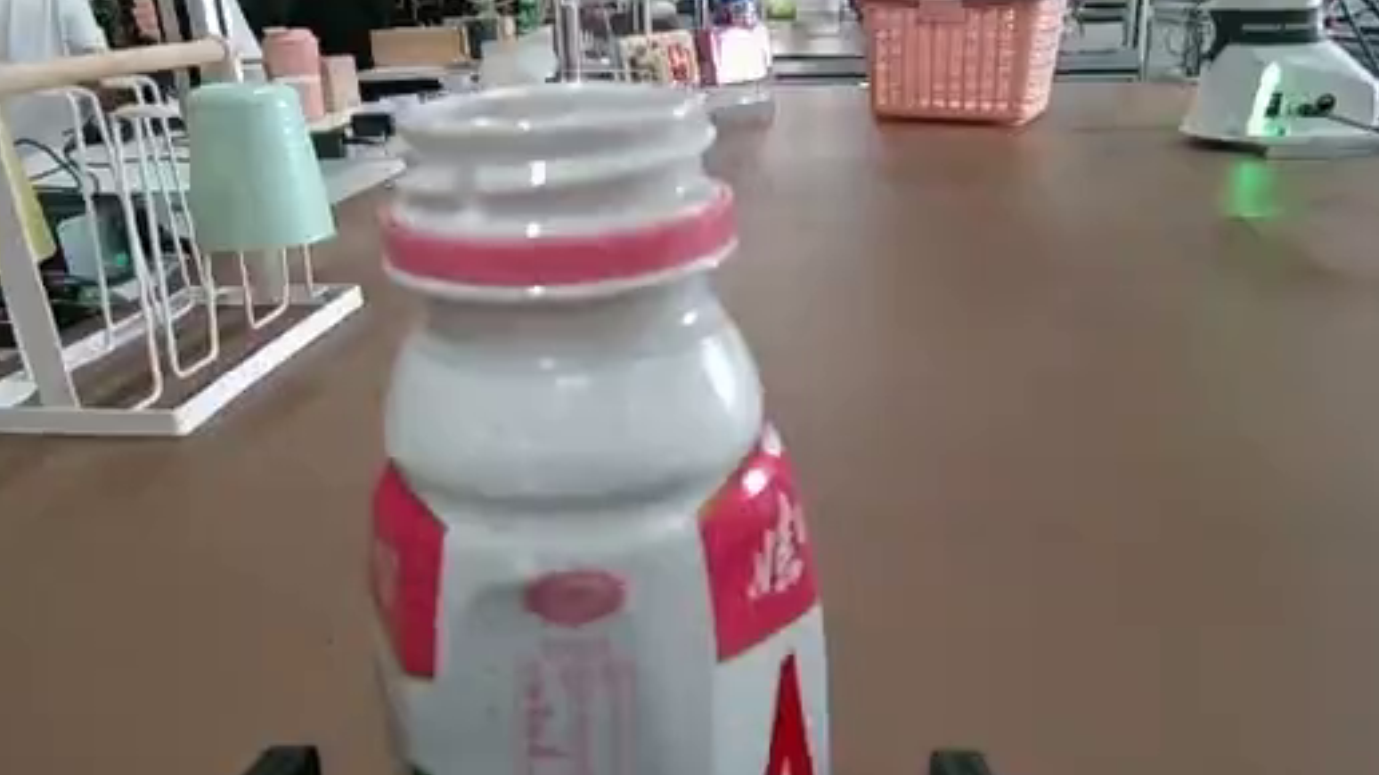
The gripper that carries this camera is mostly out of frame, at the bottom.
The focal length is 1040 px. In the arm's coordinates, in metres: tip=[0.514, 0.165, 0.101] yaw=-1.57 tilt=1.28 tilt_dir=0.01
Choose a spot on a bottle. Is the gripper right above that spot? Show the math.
Bottle: pixel (599, 578)
Going straight down, the gripper lands at: (634, 765)
Error right in the picture ≈ 0.003 m
Error up in the picture ≈ -0.029 m (as if seen from straight overhead; perspective puts the point's pixel above the landing spot)
Picture right, in the arm's axes = (cos(yaw), sin(yaw)) = (cos(-1.57), sin(-1.57)) = (0.001, -1.000)
Picture up, in the arm's axes = (-sin(yaw), cos(yaw)) = (1.000, 0.001)
Move = error right * picture right + error up * picture up = 0.003 * (0.001, -1.000) + (-0.029) * (1.000, 0.001) = (-0.029, -0.003) m
Goal = tip + move = (0.514, 0.165) + (-0.029, -0.003) = (0.485, 0.162) m
Length of the move = sqrt((-0.029)^2 + (-0.003)^2) = 0.029 m
Lined up (within 0.02 m)? 0.029 >= 0.02, so no
